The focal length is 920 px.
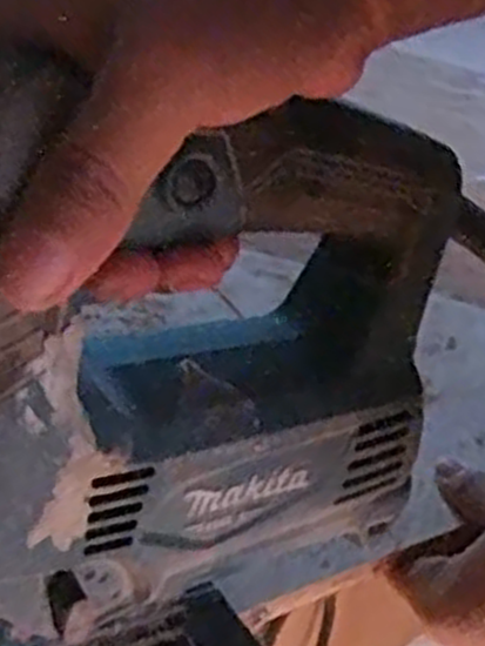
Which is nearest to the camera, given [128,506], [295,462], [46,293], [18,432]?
[46,293]

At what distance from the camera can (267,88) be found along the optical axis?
21.8cm

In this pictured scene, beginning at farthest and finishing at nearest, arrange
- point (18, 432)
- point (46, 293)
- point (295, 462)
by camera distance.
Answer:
point (295, 462)
point (18, 432)
point (46, 293)

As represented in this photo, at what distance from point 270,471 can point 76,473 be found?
0.225 feet

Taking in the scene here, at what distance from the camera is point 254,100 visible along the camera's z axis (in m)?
0.22

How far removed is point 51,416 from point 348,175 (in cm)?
11.2

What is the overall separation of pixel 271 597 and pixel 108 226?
201mm

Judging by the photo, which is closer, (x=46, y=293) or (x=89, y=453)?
(x=46, y=293)

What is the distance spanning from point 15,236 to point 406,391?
16.0 cm

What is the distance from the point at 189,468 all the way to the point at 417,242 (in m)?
0.11

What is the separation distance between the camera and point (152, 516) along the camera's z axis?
26.6cm

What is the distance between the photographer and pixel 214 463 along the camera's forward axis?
0.27 meters

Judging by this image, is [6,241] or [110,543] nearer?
[6,241]

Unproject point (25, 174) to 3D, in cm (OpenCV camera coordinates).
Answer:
(-5.0, -3.4, 20.8)

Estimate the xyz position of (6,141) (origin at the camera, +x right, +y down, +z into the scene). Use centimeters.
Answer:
(-5.4, -4.2, 20.9)

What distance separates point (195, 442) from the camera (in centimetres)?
26.5

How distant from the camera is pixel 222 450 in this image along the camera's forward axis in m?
0.27

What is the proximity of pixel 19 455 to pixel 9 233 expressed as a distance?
59 millimetres

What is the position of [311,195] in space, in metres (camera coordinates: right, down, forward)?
(0.020, -0.037, 0.267)

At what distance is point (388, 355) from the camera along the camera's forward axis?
0.31 m

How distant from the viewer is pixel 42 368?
8.95 inches

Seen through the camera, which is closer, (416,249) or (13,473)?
(13,473)

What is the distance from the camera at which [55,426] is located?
0.23 meters
